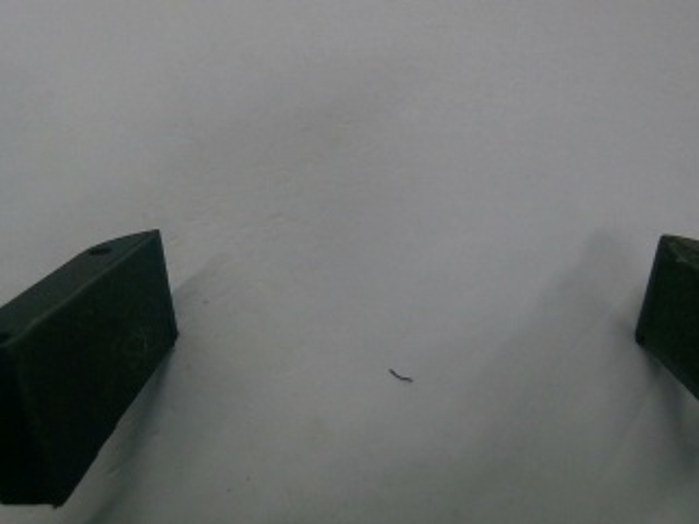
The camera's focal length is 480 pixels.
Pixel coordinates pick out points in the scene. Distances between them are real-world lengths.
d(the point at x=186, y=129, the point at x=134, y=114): 14 millimetres
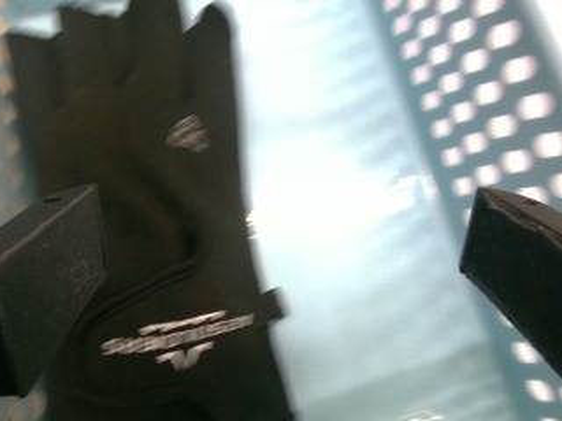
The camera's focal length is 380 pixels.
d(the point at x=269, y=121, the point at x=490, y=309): 137 millimetres
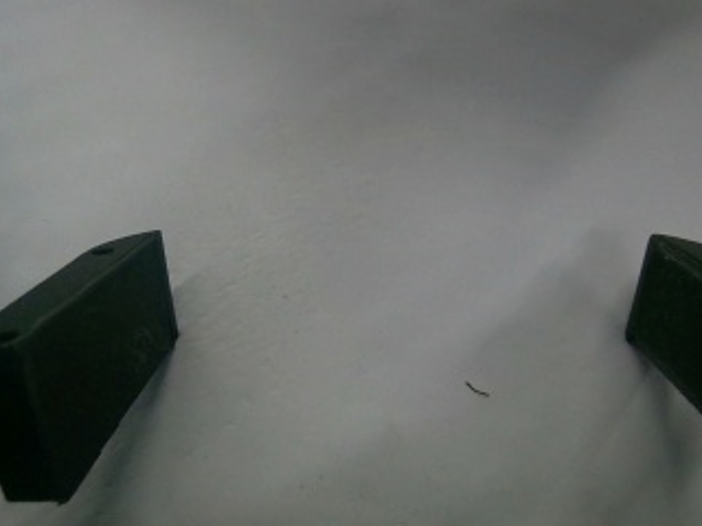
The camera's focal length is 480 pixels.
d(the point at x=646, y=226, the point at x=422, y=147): 55 millimetres
